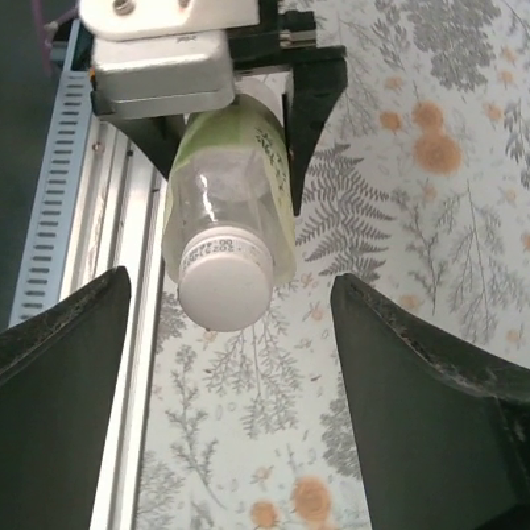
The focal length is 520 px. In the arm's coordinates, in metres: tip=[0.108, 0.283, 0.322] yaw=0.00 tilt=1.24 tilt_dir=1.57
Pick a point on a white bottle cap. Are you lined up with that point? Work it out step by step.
White bottle cap: at (226, 285)
Where the gripper would land, going straight down: (229, 290)
Error right in the picture ≈ -0.001 m
Error up in the picture ≈ 0.002 m
Picture right, in the arm's axes = (cos(yaw), sin(yaw)) = (cos(0.00), sin(0.00)) = (1.000, 0.000)
Picture up, in the arm's axes = (-sin(yaw), cos(yaw)) = (0.000, 1.000)
Move = error right × picture right + error up × picture up = -0.001 × (1.000, 0.000) + 0.002 × (0.000, 1.000) = (-0.001, 0.002) m
Target = tip + move = (0.108, 0.283) + (-0.001, 0.002) = (0.107, 0.285) m
Length of the move = √((-0.001)² + 0.002²) = 0.002 m
Lined up (within 0.02 m)? 0.002 < 0.02, so yes
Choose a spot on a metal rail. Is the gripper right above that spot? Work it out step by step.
Metal rail: at (107, 234)
Where the gripper would land, going straight down: (229, 290)
Error right in the picture ≈ -0.121 m
Error up in the picture ≈ 0.126 m
Picture right, in the arm's axes = (cos(yaw), sin(yaw)) = (cos(0.00), sin(0.00)) = (1.000, 0.000)
Picture up, in the arm's axes = (-sin(yaw), cos(yaw)) = (0.000, 1.000)
Move = error right × picture right + error up × picture up = -0.121 × (1.000, 0.000) + 0.126 × (0.000, 1.000) = (-0.121, 0.126) m
Target = tip + move = (0.108, 0.283) + (-0.121, 0.126) = (-0.013, 0.409) m
Length of the move = √((-0.121)² + 0.126²) = 0.175 m
Lined up (within 0.02 m)? 0.175 ≥ 0.02, so no
